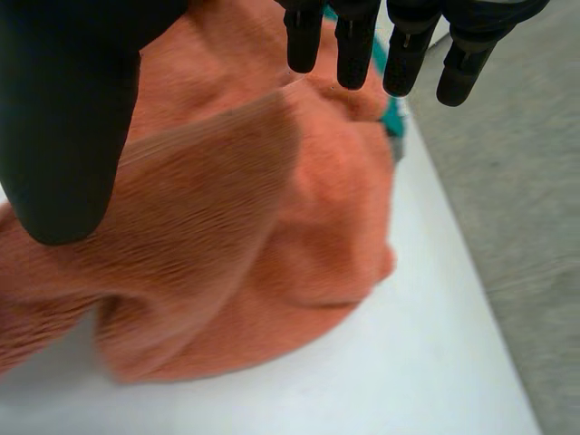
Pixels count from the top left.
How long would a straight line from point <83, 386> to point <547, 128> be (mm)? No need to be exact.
727 millimetres

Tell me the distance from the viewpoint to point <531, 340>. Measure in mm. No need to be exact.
519 millimetres

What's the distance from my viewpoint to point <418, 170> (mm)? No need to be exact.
628 millimetres

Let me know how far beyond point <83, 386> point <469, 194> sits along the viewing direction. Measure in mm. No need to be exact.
521 millimetres

